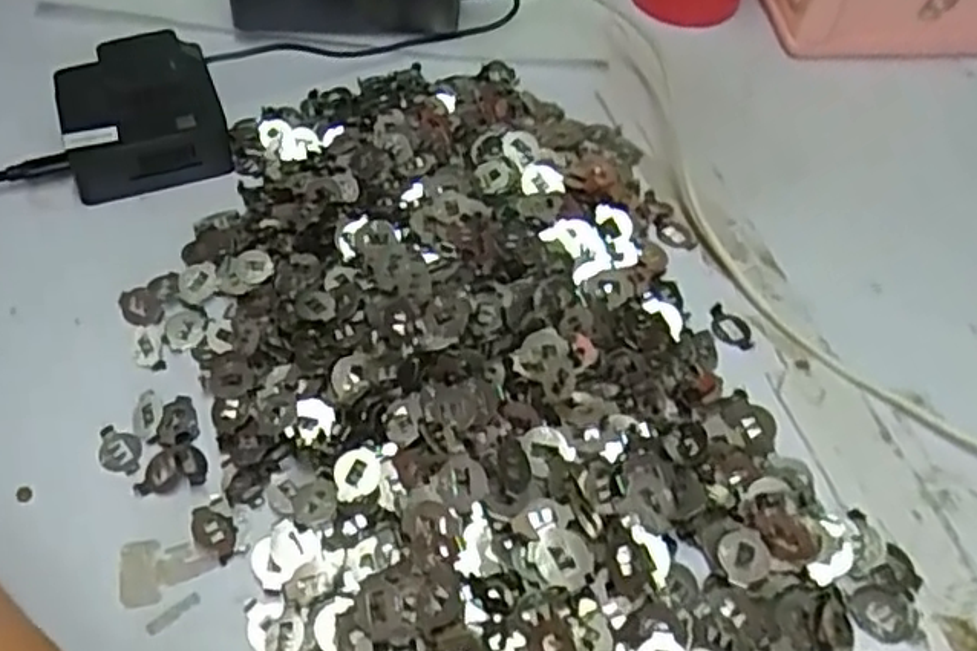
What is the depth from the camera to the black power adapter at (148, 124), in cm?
43.8
